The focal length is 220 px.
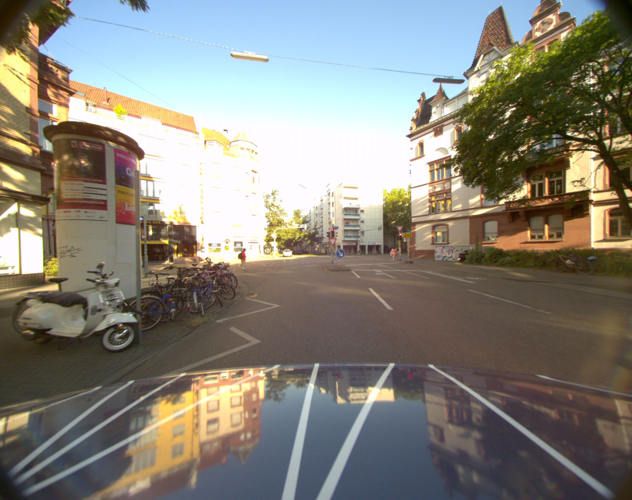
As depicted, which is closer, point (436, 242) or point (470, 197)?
point (470, 197)

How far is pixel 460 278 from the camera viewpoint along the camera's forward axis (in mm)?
11993

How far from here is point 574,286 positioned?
897 cm

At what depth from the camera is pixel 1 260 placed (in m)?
7.92

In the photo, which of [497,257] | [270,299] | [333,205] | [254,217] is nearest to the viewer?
[270,299]

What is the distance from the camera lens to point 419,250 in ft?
97.8

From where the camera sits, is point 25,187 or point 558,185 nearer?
point 25,187

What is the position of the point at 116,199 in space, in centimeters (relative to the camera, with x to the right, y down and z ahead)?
(-451, -120, 500)

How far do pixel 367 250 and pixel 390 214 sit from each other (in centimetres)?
2336

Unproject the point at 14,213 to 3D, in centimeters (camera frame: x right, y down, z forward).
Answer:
(-1080, -139, 792)

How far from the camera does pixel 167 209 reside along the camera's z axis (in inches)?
1121

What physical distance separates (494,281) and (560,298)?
3874 mm

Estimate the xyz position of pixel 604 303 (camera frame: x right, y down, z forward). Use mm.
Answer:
(8610, 1538, 6654)

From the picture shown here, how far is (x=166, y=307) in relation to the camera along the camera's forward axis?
4.58m

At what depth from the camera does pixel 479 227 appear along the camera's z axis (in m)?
24.1

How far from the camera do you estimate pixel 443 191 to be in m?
27.2

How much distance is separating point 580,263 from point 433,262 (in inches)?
484

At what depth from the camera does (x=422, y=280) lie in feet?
36.7

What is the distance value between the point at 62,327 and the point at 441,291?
32.6 ft

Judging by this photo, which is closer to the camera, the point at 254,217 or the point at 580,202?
the point at 580,202

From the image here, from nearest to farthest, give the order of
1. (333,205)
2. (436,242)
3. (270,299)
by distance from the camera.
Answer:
(270,299) → (436,242) → (333,205)

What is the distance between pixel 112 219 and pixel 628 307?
13466mm

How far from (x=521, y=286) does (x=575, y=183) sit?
1199 cm
